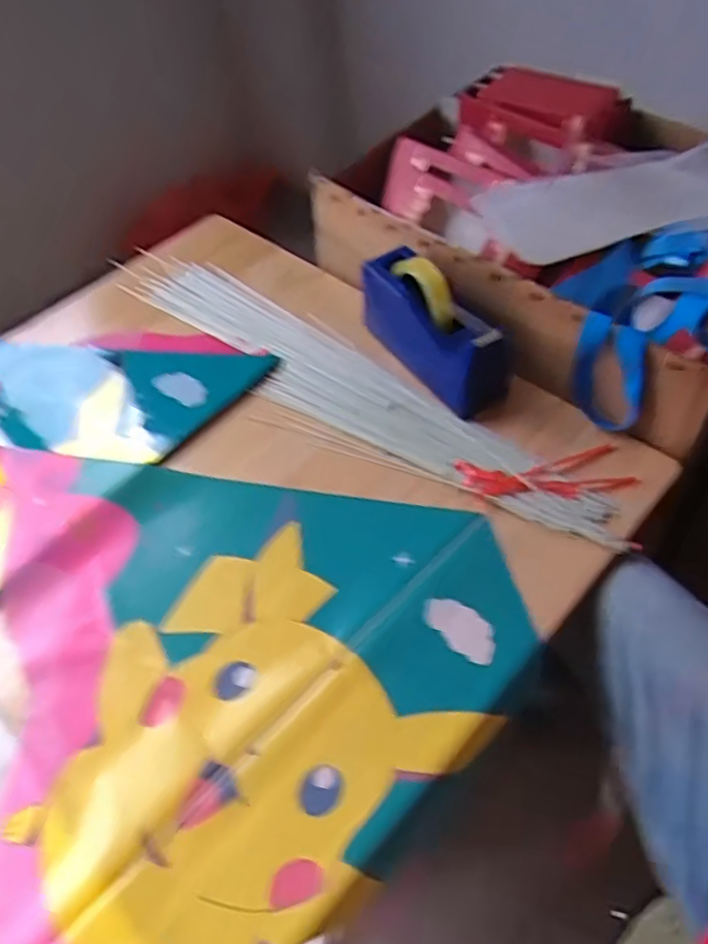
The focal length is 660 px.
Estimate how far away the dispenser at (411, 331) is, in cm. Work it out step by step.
Opposite edges: (363, 265), (503, 398)
Actual span: about 21.9 cm
Apparent span = sqrt((503 - 363)^2 + (398 - 265)^2) = 193 px
Distance from the camera = focal length * actual span / apparent span = 660 * 21.9 / 193 = 74.9 cm
